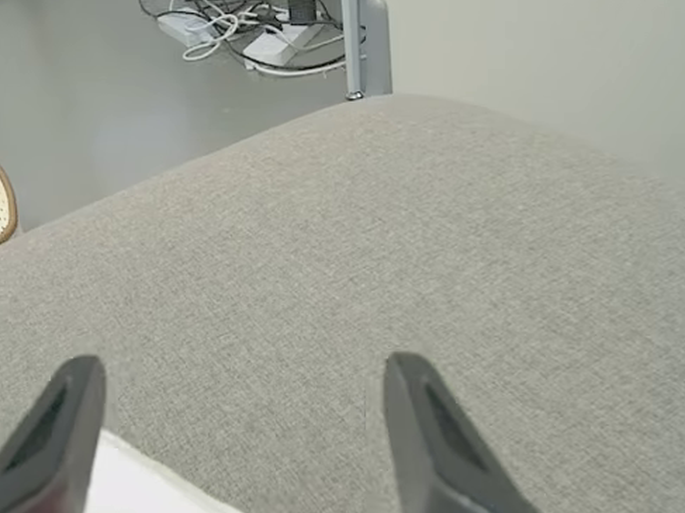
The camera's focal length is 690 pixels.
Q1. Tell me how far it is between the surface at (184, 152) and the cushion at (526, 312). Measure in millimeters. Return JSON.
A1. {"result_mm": 1106}

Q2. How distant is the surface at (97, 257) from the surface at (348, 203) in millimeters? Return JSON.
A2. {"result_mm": 141}

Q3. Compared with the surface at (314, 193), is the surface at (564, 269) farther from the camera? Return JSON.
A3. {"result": false}

